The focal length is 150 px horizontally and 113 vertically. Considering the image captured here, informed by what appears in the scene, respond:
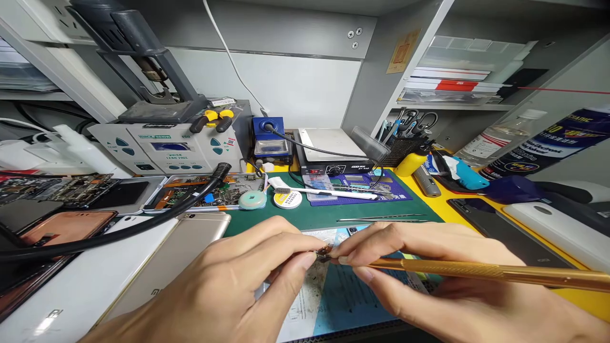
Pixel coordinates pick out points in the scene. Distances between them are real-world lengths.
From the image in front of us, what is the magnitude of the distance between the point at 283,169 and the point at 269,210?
0.436 ft

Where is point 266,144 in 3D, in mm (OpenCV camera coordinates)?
(-85, -84, 353)

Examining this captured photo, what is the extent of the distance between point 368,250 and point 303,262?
50 millimetres

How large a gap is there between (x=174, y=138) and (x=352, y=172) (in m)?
0.335

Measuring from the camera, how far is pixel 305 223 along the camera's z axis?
24.1cm

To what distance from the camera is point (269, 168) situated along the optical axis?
34.0 cm

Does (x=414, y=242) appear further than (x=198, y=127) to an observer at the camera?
No

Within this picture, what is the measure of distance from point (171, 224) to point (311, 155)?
0.263m

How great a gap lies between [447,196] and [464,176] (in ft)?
0.231

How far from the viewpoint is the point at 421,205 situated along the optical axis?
0.285m

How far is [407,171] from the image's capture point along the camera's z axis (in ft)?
1.116

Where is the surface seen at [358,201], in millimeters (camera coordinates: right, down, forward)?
(101, 73, 280)

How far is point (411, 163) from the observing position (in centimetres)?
32.4

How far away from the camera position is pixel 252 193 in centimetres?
25.4

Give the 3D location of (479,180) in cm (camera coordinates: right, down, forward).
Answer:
(34.6, 2.3, 29.8)

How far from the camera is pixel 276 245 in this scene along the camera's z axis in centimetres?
10.0

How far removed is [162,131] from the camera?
22.5 cm

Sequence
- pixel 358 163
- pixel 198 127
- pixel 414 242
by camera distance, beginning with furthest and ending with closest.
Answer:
pixel 358 163
pixel 198 127
pixel 414 242

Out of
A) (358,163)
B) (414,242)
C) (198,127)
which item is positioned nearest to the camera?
(414,242)

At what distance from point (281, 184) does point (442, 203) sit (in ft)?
1.024

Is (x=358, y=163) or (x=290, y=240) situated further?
(x=358, y=163)

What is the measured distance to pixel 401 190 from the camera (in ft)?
1.023
